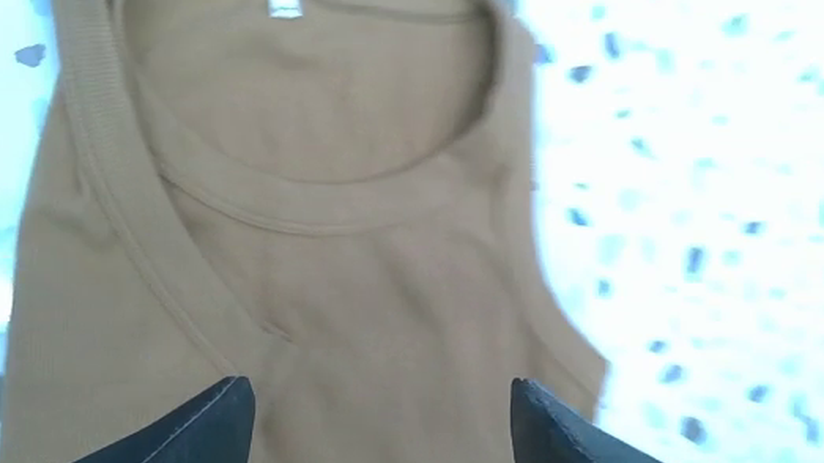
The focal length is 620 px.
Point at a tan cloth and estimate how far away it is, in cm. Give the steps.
Position in the image: (285, 203)
Endpoints: (16, 271), (565, 319)
Span in pixels = √((565 - 16)² + (319 - 271)²) = 551 px
Actual span ≈ 25.5 cm
Depth = focal length · actual span / span in pixels = 620 · 25.5 / 551 = 28.7 cm
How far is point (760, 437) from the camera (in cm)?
39.3
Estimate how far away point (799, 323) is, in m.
0.412
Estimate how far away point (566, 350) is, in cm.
33.3
